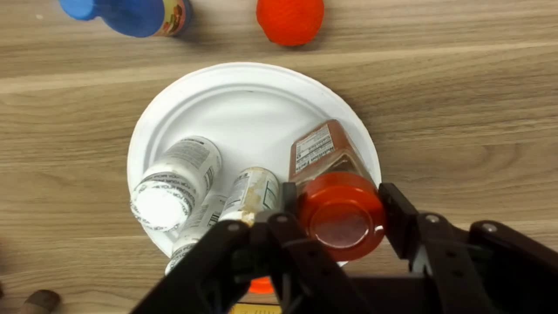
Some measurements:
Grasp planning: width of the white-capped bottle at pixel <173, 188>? 0.042 metres
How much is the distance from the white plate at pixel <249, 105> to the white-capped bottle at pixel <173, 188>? 0.094 metres
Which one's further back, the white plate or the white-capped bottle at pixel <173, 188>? the white plate
